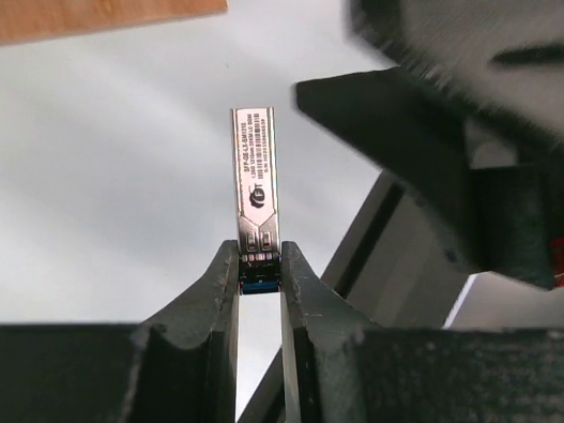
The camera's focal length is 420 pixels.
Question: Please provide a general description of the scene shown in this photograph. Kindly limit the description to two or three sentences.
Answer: A dark gripper holds a slim, metallic electronic module above a pale, smooth surface. A strip of brown, wood-like material lies at the upper left, while a blurred dark object and a grey structure occupy the right side.

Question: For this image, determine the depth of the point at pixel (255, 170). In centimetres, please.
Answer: Approximately 13.0 cm.

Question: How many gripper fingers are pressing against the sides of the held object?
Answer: Two gripper fingers are pressing against its sides.

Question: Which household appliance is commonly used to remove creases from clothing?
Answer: A clothes iron.

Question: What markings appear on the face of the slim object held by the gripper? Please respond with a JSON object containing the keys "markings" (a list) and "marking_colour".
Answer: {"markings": ["printed text", "barcode", "round logo"], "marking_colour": "black"}

